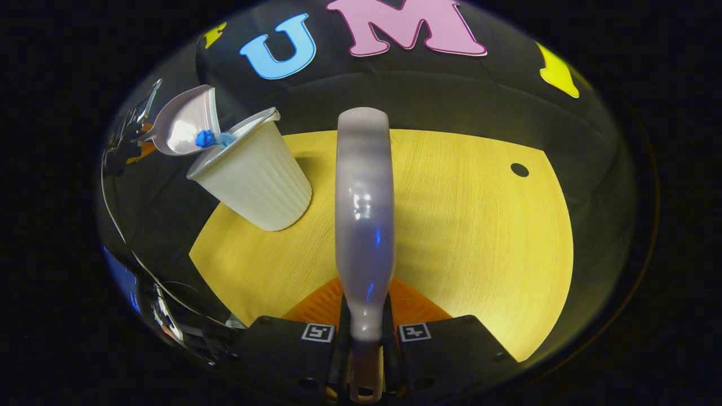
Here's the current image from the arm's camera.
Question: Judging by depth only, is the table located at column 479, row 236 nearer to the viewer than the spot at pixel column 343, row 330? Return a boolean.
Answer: False

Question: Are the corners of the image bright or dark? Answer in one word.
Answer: Dark

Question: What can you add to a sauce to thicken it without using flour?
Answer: A cornstarch slurry

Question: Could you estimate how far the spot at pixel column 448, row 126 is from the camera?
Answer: Around 35 centimeters

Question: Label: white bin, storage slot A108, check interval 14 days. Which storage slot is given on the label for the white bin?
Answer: The white bin's storage slot is A108.

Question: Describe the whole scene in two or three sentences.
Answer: A wide, fisheye view shows a gripper holding a pale, smooth handle over a yellow wood-grain table. To the left, a white bin stands with a pale scoop and something blue at its rim. Large colourful letters are fixed to the dark backdrop behind the table.

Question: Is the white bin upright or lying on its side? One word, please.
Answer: Upright

